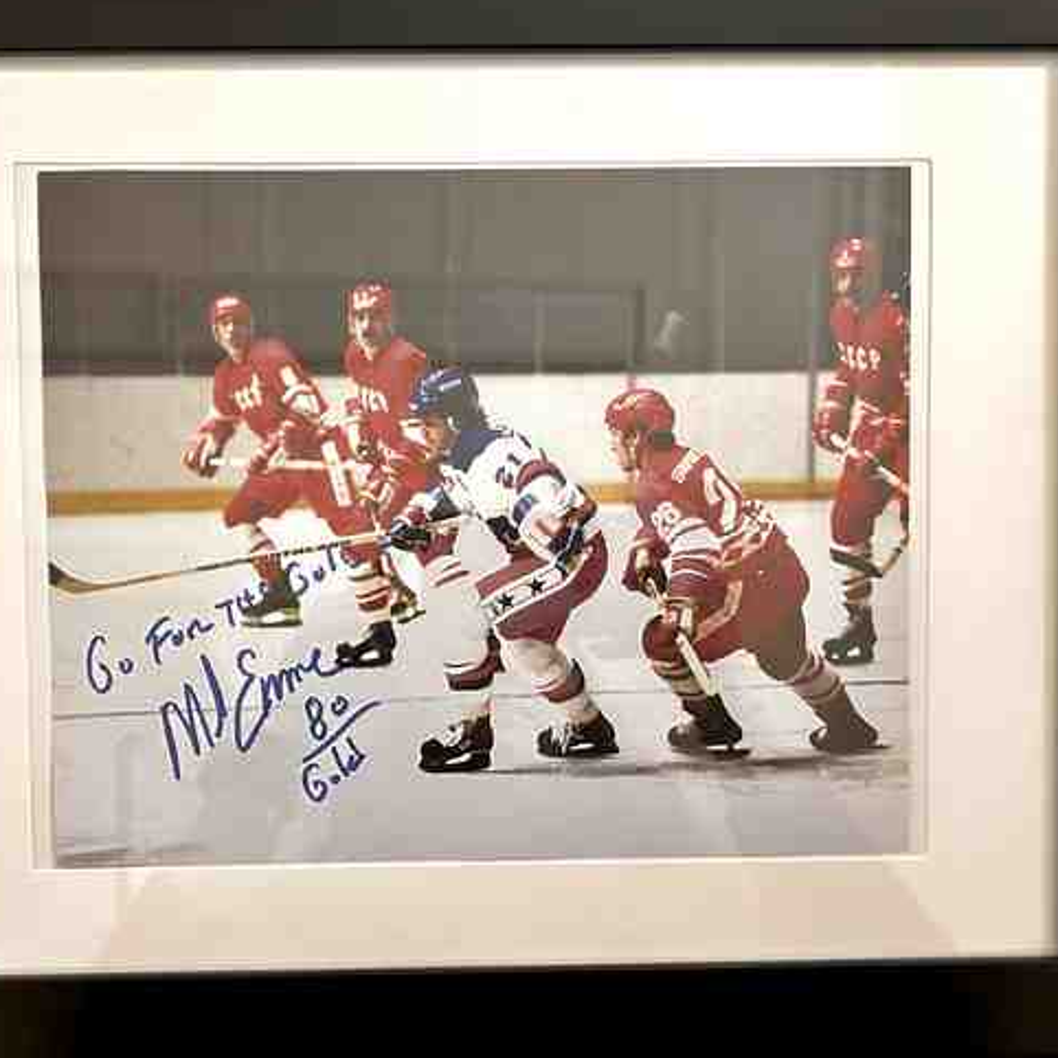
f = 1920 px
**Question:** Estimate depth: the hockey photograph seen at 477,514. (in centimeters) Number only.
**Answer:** 56.1

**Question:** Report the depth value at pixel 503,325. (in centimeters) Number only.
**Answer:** 55.7

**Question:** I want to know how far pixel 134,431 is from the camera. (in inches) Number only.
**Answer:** 21.9

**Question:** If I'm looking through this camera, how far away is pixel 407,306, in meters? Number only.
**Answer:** 0.557

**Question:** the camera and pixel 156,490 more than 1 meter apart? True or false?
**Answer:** False

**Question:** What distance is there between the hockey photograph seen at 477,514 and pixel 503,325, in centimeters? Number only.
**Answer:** 5.6

